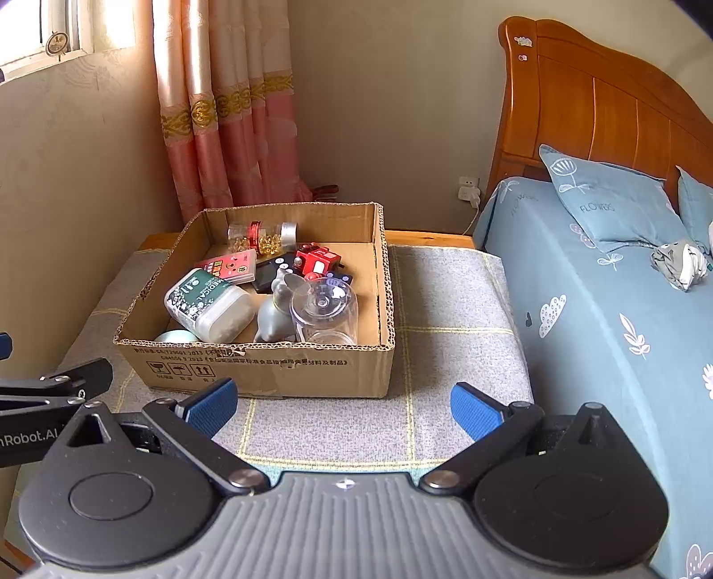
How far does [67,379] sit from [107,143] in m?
0.491

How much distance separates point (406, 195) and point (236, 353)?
1195mm

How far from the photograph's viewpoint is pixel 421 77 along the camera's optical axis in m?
0.943

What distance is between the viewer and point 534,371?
0.742 m

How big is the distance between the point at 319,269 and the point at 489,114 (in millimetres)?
1087

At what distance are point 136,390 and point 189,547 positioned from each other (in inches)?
13.09

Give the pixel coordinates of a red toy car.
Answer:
(316, 258)

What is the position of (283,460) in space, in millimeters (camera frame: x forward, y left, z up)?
(260, 53, -132)

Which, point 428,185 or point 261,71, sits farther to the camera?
point 428,185

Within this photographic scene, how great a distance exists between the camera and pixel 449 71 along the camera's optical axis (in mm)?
912

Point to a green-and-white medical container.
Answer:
(206, 305)

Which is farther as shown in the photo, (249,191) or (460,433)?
(249,191)

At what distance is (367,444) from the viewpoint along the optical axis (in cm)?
27.1

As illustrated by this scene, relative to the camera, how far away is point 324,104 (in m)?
1.033

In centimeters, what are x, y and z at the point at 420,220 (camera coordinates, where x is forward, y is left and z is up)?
(136.3, -32.4, 36.6)

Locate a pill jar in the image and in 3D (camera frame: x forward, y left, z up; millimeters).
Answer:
(261,235), at (412, 108, 90)

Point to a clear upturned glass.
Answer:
(325,311)

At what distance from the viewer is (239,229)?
1.354 feet

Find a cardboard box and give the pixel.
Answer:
(267, 369)

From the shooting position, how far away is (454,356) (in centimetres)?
33.8

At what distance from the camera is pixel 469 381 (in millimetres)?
315

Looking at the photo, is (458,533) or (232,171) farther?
(232,171)
